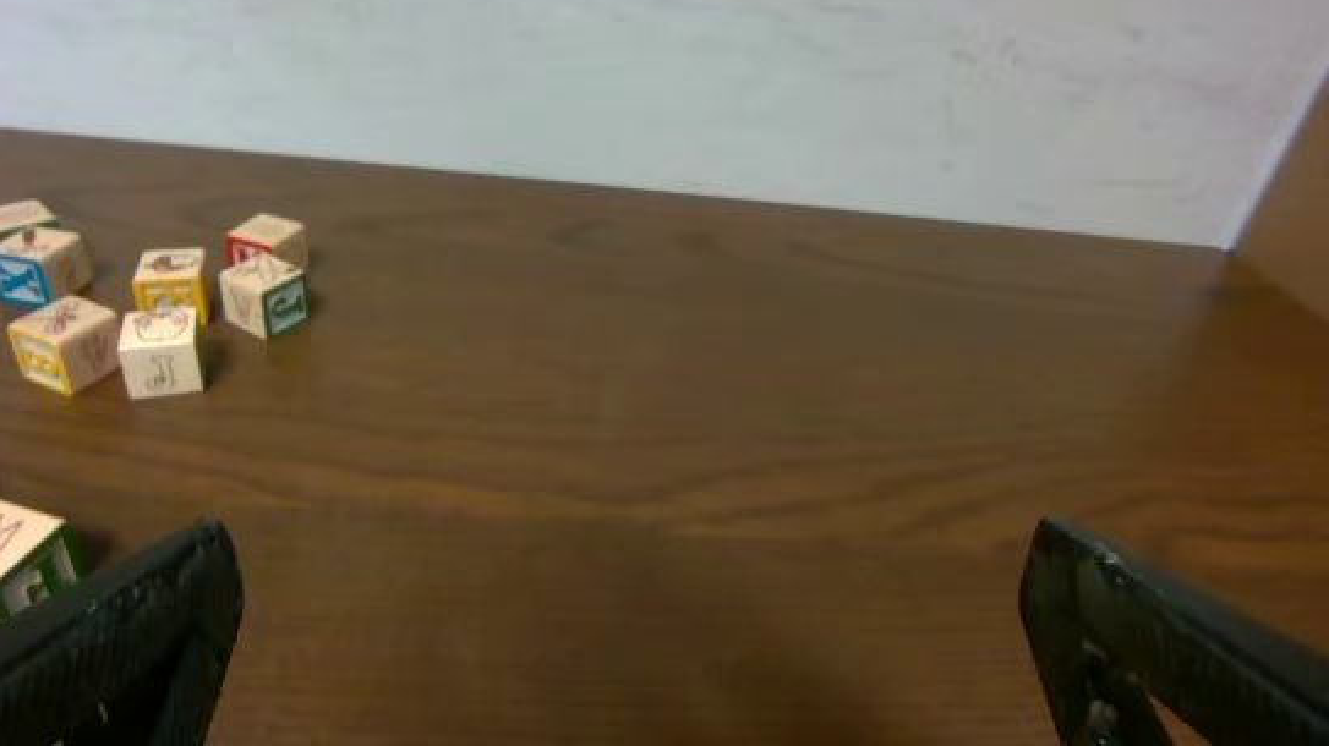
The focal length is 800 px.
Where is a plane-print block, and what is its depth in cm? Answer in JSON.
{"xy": [67, 333], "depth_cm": 34.1}
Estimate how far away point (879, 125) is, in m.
0.601
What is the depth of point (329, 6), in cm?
53.8
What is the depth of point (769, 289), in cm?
50.9
